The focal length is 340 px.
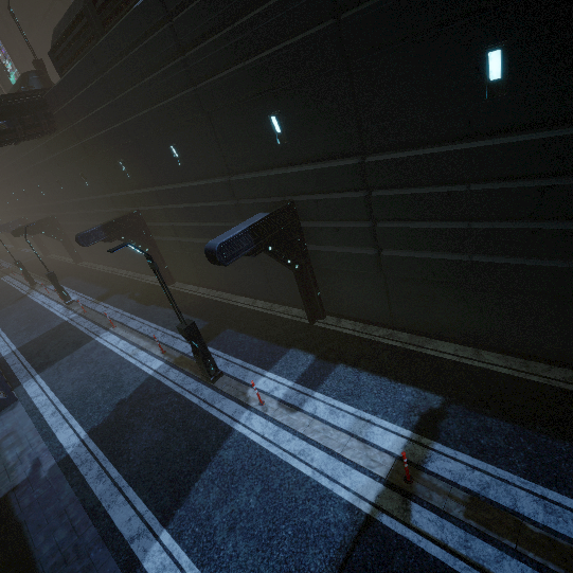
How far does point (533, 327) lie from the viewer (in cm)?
873

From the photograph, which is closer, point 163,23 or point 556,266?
point 556,266

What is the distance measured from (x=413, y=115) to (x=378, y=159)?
50.5 inches

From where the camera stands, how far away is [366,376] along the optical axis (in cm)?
1035

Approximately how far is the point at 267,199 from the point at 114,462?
9.86m

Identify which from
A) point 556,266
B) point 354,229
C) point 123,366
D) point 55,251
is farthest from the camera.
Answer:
point 55,251

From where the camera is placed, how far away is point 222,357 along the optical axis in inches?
528

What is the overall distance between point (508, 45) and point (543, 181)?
2.69 m

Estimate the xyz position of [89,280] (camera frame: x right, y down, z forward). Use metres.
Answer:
(-15.98, -0.50, 28.05)

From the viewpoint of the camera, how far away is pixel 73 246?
3343cm

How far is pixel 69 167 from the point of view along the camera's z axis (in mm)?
23960

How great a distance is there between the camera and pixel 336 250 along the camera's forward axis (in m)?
11.6

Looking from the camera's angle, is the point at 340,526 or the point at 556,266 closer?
the point at 340,526

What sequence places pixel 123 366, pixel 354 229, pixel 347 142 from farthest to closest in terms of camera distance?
1. pixel 123 366
2. pixel 354 229
3. pixel 347 142

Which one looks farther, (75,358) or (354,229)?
(75,358)

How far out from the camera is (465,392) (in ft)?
29.0

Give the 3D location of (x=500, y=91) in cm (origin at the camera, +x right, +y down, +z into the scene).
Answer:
(429, -390, 669)

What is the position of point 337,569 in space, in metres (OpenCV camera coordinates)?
(0.97, 5.39, 6.38)

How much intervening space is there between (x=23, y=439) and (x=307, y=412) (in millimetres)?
10745

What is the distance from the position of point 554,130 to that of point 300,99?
624 cm

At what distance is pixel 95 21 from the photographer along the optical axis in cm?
1411

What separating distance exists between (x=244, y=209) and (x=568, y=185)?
400 inches

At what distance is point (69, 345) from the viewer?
60.3 feet
